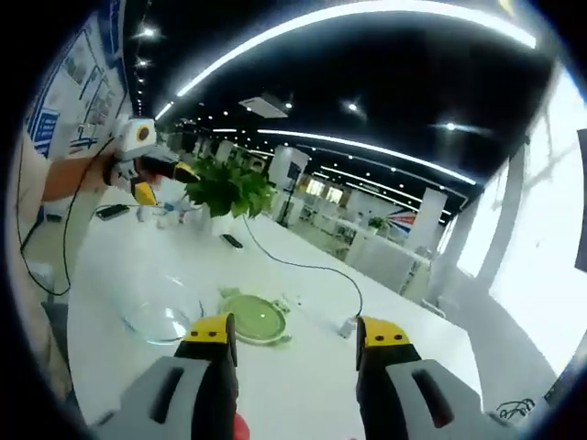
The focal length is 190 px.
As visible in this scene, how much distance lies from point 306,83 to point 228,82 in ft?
5.828

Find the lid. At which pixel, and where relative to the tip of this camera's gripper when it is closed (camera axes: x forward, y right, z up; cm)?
(253, 318), offset (27.4, -13.0, -15.8)

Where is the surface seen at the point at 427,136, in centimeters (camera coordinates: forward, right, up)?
(252.2, 205.3, 150.5)

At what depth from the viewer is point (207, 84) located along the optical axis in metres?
3.106

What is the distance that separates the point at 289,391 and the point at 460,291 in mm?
2798

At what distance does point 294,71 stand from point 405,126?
79.13 inches

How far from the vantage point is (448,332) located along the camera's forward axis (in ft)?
1.977

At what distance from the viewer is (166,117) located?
403.5 cm

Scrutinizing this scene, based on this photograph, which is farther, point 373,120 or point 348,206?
point 348,206

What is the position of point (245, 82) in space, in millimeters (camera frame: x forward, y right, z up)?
(2910, -1170, 2828)

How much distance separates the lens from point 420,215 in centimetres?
451.0

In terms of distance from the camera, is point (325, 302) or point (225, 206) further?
point (225, 206)

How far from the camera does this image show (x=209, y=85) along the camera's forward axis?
10.333 feet

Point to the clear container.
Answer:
[165,315]

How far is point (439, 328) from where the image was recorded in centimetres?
62.1

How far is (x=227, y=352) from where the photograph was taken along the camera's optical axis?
6.6cm

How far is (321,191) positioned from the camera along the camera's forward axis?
5.210m

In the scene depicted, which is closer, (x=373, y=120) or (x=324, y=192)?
(x=373, y=120)

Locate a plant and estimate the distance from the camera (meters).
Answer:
[229,192], 0.655 meters

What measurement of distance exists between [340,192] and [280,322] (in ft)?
16.272
